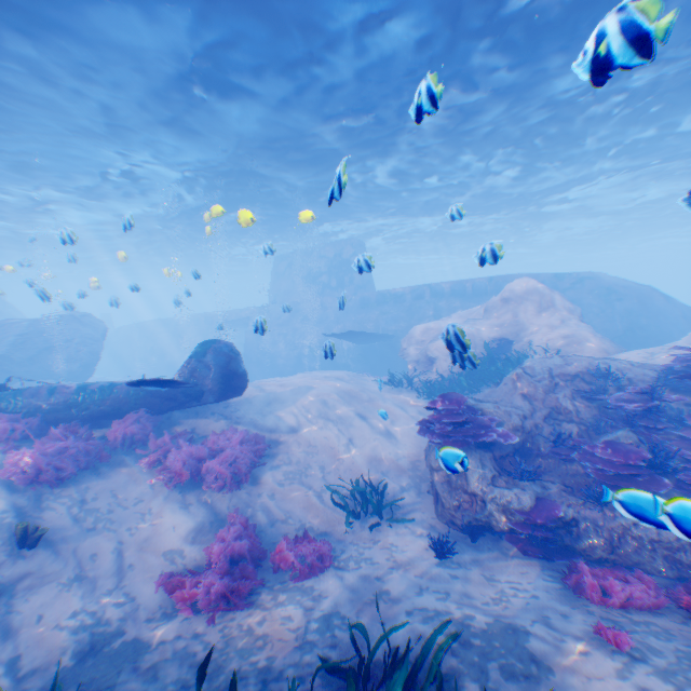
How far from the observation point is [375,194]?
76.0ft

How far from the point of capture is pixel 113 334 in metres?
38.2

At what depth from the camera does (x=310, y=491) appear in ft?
29.2

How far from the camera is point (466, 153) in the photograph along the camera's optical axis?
1786 centimetres

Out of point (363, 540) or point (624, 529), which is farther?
point (363, 540)

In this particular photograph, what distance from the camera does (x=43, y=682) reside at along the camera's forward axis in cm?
462

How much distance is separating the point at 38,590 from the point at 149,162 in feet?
57.1

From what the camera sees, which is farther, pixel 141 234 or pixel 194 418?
pixel 141 234

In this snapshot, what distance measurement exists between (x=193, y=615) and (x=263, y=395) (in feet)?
22.7

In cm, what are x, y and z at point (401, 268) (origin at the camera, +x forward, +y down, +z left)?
(6322, -1413, -1017)

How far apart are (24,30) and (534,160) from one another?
21.6m

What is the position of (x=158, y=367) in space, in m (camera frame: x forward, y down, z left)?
(32.81, 2.10, 17.79)

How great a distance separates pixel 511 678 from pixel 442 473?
167 inches

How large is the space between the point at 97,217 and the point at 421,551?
28.8 metres

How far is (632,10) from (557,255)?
67705 millimetres

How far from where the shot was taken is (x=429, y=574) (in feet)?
20.1

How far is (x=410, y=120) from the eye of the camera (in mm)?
14398

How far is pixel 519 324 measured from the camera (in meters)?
14.8

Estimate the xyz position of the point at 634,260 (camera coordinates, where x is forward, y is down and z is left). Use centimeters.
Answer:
(7562, -1855, -6322)

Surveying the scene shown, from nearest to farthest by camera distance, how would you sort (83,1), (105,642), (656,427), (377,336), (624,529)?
(105,642) → (624,529) → (656,427) → (83,1) → (377,336)

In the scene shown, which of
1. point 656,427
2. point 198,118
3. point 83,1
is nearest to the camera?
point 656,427

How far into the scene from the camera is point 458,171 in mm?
20047

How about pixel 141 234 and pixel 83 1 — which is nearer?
pixel 83 1
